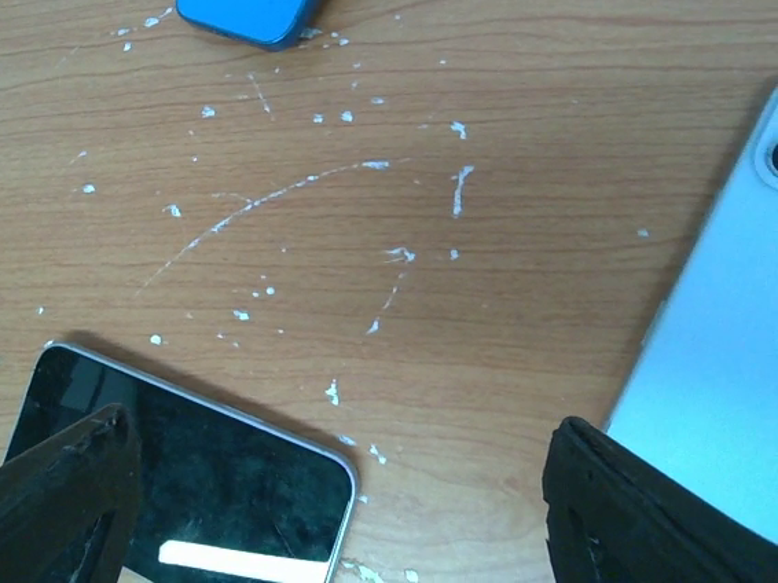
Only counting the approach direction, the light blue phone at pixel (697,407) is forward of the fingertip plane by 6 cm.
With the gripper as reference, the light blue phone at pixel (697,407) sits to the right.
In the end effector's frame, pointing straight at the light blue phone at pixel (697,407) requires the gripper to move down.
